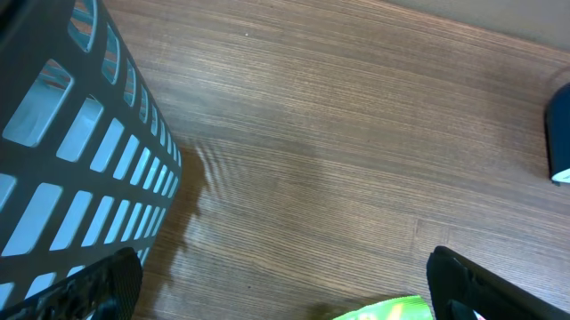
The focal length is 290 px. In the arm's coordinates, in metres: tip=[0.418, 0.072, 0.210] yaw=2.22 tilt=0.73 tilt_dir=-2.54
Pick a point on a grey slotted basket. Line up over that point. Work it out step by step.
Grey slotted basket: at (92, 160)
Going straight down, the gripper lands at: (274, 248)
Error right in the image: about -0.089 m
Error up in the image: about 0.042 m
Image right, in the arm's axes = (cos(yaw), sin(yaw)) = (cos(2.22), sin(2.22)) = (-0.605, 0.797)
Image up, in the arm's axes = (-sin(yaw), cos(yaw)) = (-0.797, -0.605)
Move = error right * image right + error up * image up = -0.089 * (-0.605, 0.797) + 0.042 * (-0.797, -0.605) = (0.020, -0.096) m
Target = tip + move = (0.418, 0.072) + (0.020, -0.096) = (0.438, -0.024) m
Length of the move = sqrt(0.020^2 + (-0.096)^2) = 0.098 m
Lined up already (within 0.02 m)? 0.098 >= 0.02, so no
